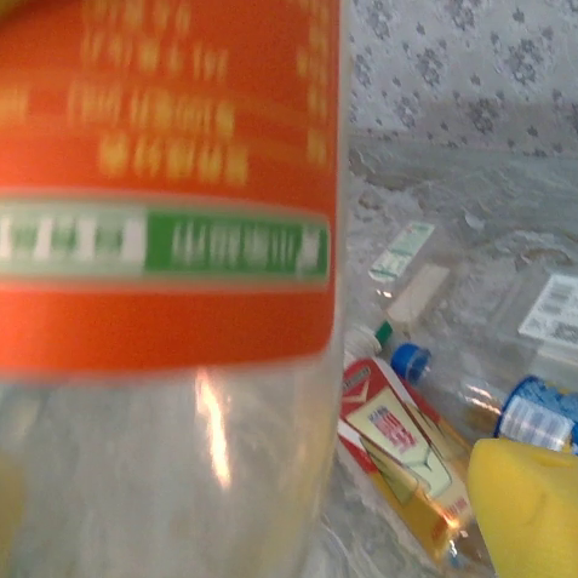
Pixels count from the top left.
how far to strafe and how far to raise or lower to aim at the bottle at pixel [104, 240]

left: 0.012 metres and up: 0.060 metres

